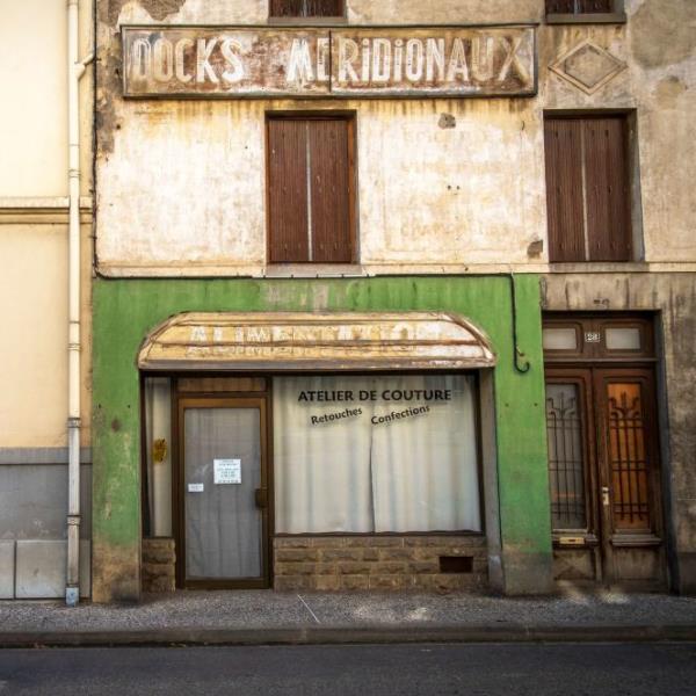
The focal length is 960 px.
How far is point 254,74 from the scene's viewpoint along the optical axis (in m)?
11.4

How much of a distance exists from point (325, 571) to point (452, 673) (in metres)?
3.67

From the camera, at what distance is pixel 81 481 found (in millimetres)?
11078

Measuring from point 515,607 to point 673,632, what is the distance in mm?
1672

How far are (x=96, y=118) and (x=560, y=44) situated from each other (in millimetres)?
5647

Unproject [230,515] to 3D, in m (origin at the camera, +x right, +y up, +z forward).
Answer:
(-1.40, -2.00, 11.48)

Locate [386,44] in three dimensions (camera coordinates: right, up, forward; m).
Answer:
(0.46, 3.63, 11.52)

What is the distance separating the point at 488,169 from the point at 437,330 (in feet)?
6.72

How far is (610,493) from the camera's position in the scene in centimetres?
1158

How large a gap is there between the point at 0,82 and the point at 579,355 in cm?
768

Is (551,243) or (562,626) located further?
(551,243)

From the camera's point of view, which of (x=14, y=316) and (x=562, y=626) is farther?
(x=14, y=316)

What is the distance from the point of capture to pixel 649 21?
11.7 metres

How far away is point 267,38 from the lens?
11.5m

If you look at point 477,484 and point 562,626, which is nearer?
point 562,626

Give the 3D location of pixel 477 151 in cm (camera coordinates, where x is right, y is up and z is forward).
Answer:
(155, 236, 1156)

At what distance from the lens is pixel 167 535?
37.6ft

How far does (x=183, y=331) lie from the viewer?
1106 cm

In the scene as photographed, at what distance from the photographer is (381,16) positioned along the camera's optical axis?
1164 cm

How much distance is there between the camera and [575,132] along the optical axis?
39.0ft

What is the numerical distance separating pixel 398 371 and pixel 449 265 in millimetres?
1421
